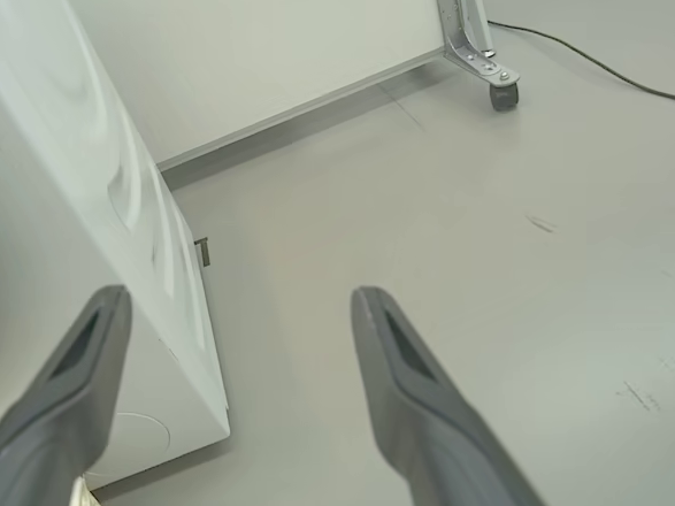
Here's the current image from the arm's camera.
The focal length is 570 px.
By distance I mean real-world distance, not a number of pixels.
> How far off is point <185, 102> from point <311, 121>? No need to be exact.
roughly 301 mm
> whats closer to the camera point <229, 155> or point <484, 133>
point <484, 133>
> Please tell me the depth of point <630, 251> as seen from the camera. No need to be exact.
roughly 723 mm
> From where the camera sits, does point <463, 183> lie nearer than point <311, 121>?
yes
> Give me the direct distance from point <484, 133> to point <294, 167>. No need to be exact.
roughly 327 mm
> How far from the camera would you say point <185, 102> is? No need to be exact.
roughly 1003 mm
> How far is point <294, 167> from me, looking through this camera? No need to be exact.
roughly 1081 mm
> Measure how far point <229, 155> and point <463, 183> are from each other. No need to be exact.
roughly 519 mm
